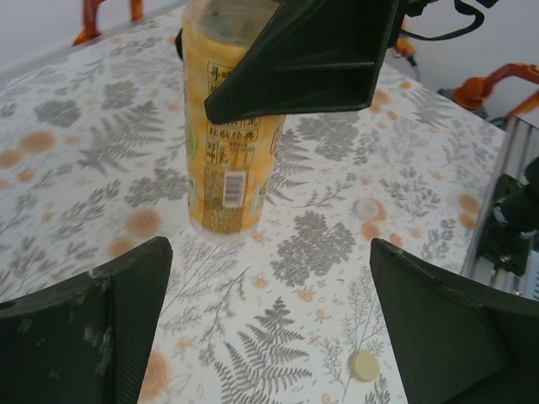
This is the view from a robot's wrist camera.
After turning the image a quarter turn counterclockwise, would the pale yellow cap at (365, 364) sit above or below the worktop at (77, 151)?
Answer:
above
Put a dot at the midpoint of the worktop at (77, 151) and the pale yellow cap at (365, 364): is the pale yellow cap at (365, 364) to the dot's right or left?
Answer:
right
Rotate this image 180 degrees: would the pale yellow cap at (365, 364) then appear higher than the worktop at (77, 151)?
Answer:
yes
